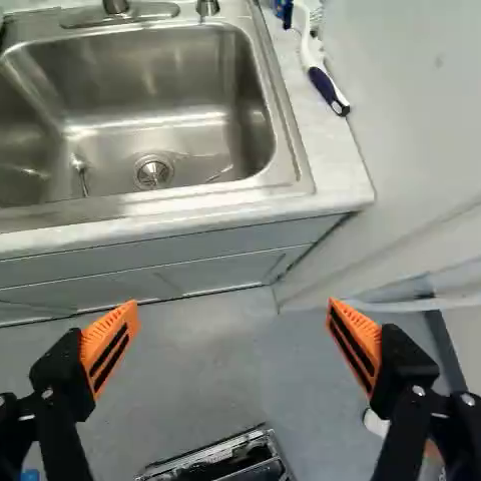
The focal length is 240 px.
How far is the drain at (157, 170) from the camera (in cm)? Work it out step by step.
Real span: about 10.3 cm
Edges: (135, 170), (173, 170)
Span in pixels = 173 - 135 = 38 px
Depth = focal length * real span / span in pixels = 240 * 10.3 / 38 = 65.1 cm
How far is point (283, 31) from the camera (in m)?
0.511
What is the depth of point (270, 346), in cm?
114.4
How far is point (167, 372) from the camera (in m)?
1.091
